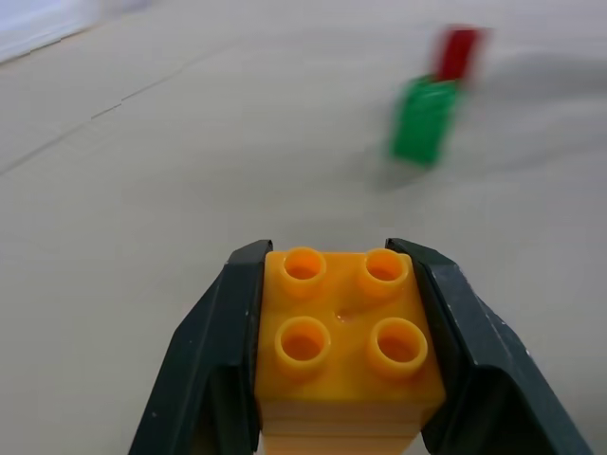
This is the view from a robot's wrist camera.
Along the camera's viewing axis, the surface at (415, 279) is 78 millimeters out.
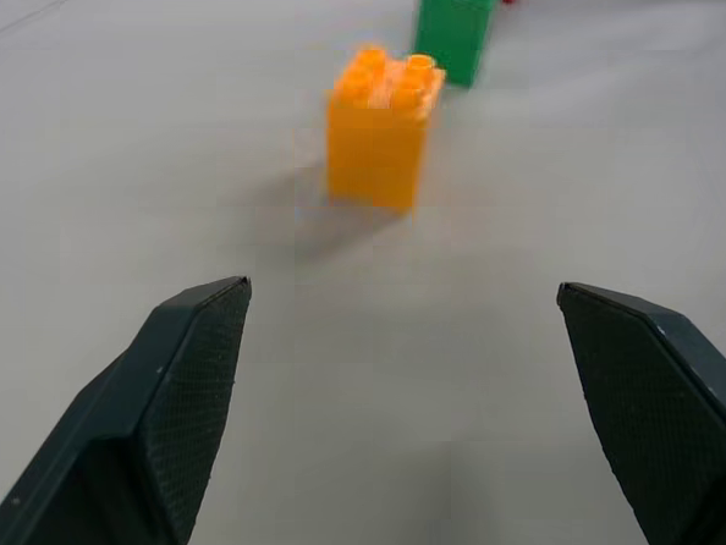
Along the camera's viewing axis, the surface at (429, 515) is 98 millimeters out.
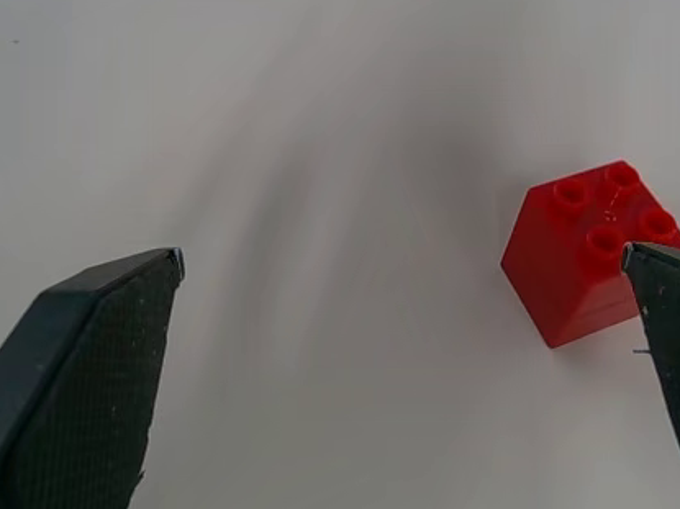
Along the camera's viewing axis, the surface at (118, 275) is 85 millimeters out.
